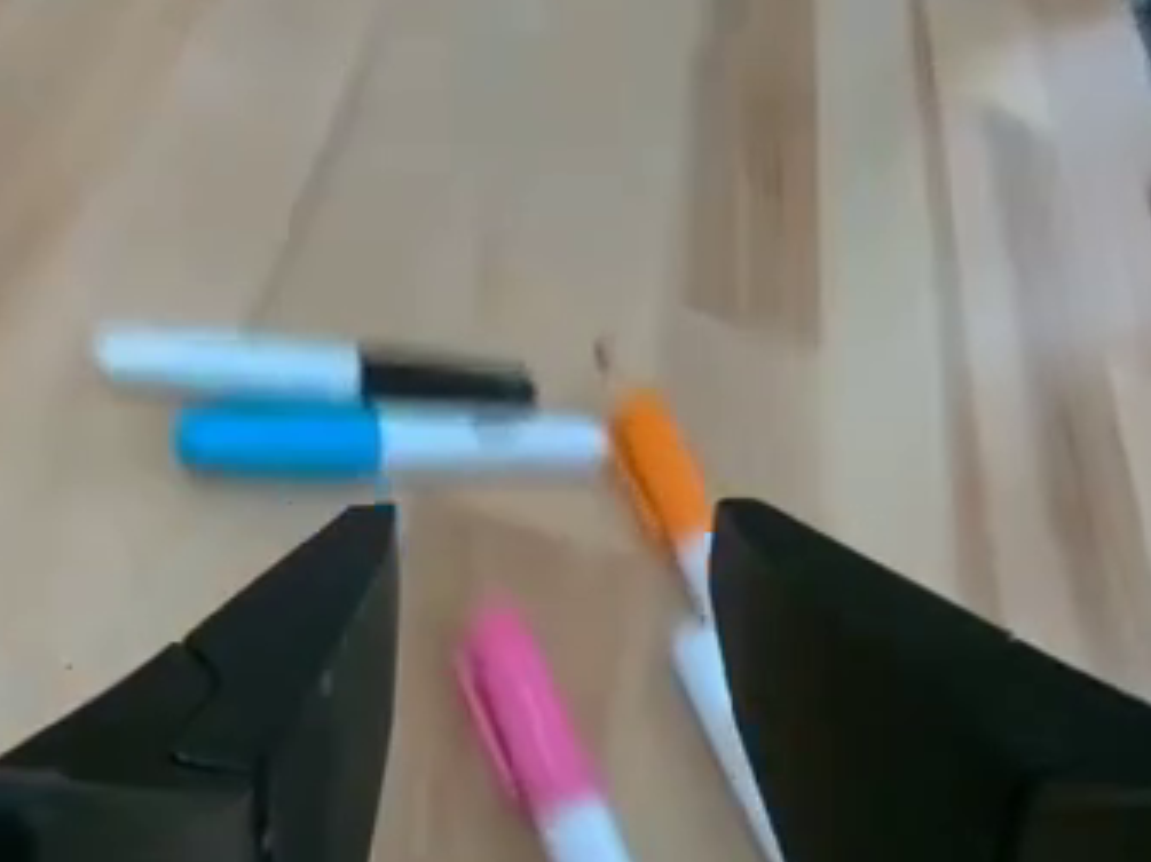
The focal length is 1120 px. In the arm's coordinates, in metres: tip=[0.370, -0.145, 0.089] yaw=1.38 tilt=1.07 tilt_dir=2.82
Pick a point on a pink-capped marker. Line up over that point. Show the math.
Pink-capped marker: at (537, 760)
Where the gripper would land: (381, 856)
Error right in the image ≈ 0.024 m
Error up in the image ≈ 0.014 m
Image right, in the arm's axes = (cos(yaw), sin(yaw)) = (cos(1.38), sin(1.38)) = (0.190, 0.982)
Image up, in the arm's axes = (-sin(yaw), cos(yaw)) = (-0.982, 0.190)
Move = error right × image right + error up × image up = 0.024 × (0.190, 0.982) + 0.014 × (-0.982, 0.190) = (-0.009, 0.026) m
New position = tip + move = (0.370, -0.145) + (-0.009, 0.026) = (0.361, -0.119) m
Length of the move = √((-0.009)² + 0.026²) = 0.028 m
Already lined up (within 0.02 m)? 0.028 ≥ 0.02, so no
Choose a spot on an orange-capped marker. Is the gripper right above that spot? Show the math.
Orange-capped marker: at (657, 468)
Where the gripper would land: (381, 856)
Error right in the image ≈ 0.052 m
Error up in the image ≈ 0.078 m
Image right, in the arm's axes = (cos(yaw), sin(yaw)) = (cos(1.38), sin(1.38)) = (0.190, 0.982)
Image up, in the arm's axes = (-sin(yaw), cos(yaw)) = (-0.982, 0.190)
Move = error right × image right + error up × image up = 0.052 × (0.190, 0.982) + 0.078 × (-0.982, 0.190) = (-0.067, 0.066) m
New position = tip + move = (0.370, -0.145) + (-0.067, 0.066) = (0.303, -0.079) m
Length of the move = √((-0.067)² + 0.066²) = 0.094 m
Lined up (within 0.02 m)? 0.094 ≥ 0.02, so no
